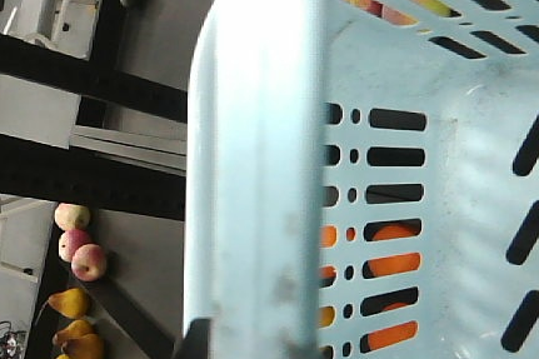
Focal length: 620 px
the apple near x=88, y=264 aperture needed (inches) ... 3.0
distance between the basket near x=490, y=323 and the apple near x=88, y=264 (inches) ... 46.5
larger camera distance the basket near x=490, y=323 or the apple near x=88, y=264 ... apple
